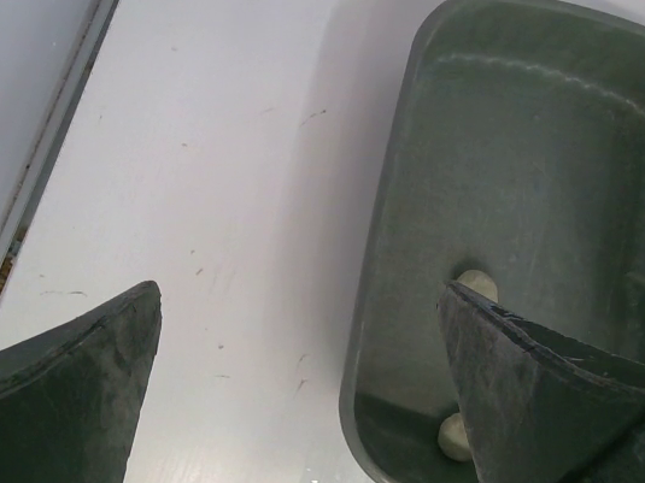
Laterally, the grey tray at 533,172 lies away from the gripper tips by 19.0 centimetres right.
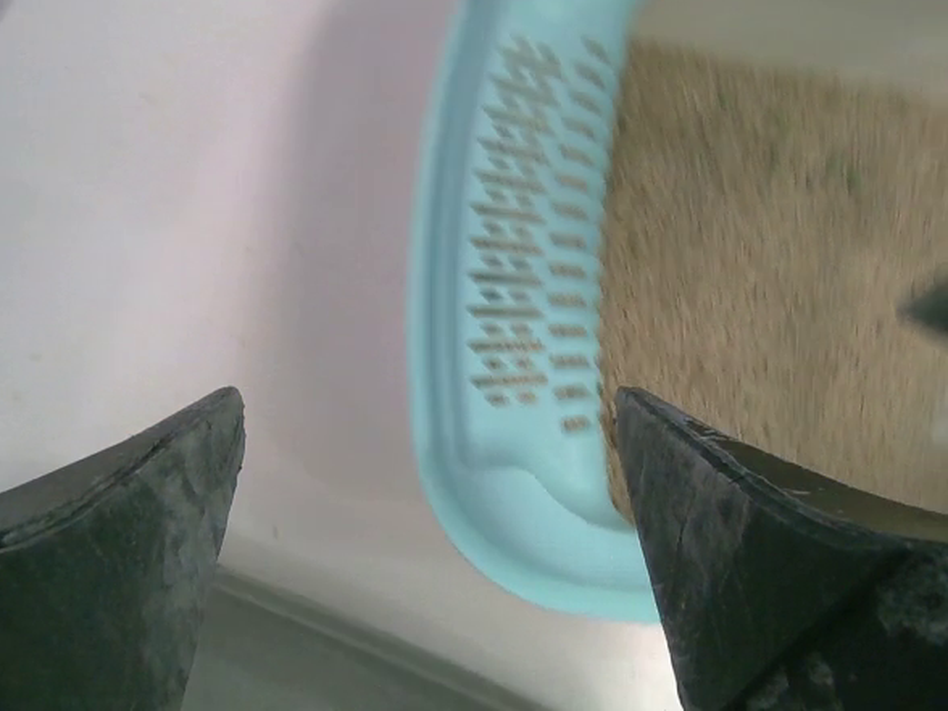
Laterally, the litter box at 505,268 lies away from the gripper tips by 3.1 centimetres right.
